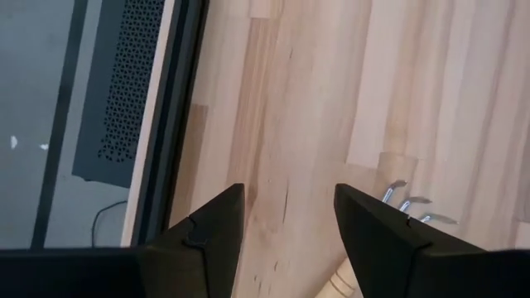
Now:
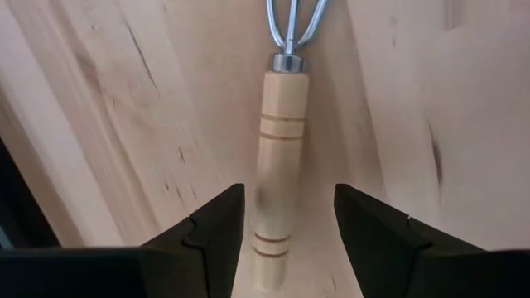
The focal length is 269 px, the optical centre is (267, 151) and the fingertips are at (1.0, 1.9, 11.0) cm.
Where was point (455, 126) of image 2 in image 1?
out of view
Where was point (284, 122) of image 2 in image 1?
[348, 286]
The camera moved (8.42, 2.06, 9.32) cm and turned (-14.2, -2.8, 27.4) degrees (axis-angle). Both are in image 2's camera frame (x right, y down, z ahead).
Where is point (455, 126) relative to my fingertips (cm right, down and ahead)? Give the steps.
In image 1: out of view, so can't triangulate
Estimated depth: about 10.5 cm
Right of the camera = (x - centre x) * depth / focal length = (455 - 267) * 10.5 / 269 = 7.3 cm
Down from the camera = (y - centre y) * depth / focal length = (126 - 151) * 10.5 / 269 = -1.0 cm
From the fingertips = (right, down, depth) - fingertips = (7.3, -1.0, 10.5) - (1.0, 1.9, 11.0) = (6.3, -2.9, -0.5) cm
Between the fingers? no
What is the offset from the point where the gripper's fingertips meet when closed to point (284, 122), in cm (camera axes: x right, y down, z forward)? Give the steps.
In image 1: (348, 286)
Lens distortion: small
Corrected for the turn = (348, 286) rotated by (14.2, 2.8, -27.4) degrees = (392, 163)
Shift in x = 392 - 284 = 108 px
Pixels from centre = 392 - 267 = 125 px
Depth = (focal length * move right - pixels from centre * move ahead) / shift = (269 * 8.42 - 125 * 9.32) / 108 = (2264.98 - 1165) / 108 = 1099.98 / 108 = 10.2 cm
Right of the camera = (x - centre x) * depth / focal length = (284 - 267) * 10.2 / 269 = 0.6 cm
Down from the camera = (y - centre y) * depth / focal length = (122 - 151) * 10.2 / 269 = -1.1 cm
From the fingertips = (right, down, depth) - fingertips = (0.6, -1.1, 10.2) - (1.0, 1.9, 11.0) = (-0.4, -3.0, -0.8) cm
Between the fingers? no
